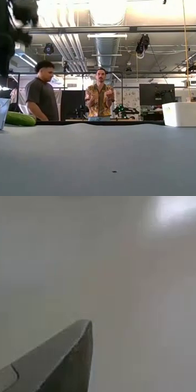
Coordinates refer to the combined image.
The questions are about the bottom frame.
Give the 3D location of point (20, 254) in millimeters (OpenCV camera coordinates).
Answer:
(-96, -51, 459)

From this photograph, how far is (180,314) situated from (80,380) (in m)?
0.309

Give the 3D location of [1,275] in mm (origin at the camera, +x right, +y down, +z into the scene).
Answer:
(-116, -23, 452)

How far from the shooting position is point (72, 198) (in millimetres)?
478

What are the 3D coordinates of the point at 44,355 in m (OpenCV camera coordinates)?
(-0.011, 0.014, 0.081)

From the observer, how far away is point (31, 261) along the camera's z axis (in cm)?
45.0

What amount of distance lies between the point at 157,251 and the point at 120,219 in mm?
68

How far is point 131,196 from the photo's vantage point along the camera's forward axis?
1.518ft

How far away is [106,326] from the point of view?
0.394 meters

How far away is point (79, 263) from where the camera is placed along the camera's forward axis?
0.433 m

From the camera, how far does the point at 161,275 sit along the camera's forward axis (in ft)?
1.345

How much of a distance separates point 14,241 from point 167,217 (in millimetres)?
200

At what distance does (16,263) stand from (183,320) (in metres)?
0.219

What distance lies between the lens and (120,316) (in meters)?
0.396

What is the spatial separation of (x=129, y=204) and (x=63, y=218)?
3.49 inches

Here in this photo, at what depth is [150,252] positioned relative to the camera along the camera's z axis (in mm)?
424

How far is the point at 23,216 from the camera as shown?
0.483 meters
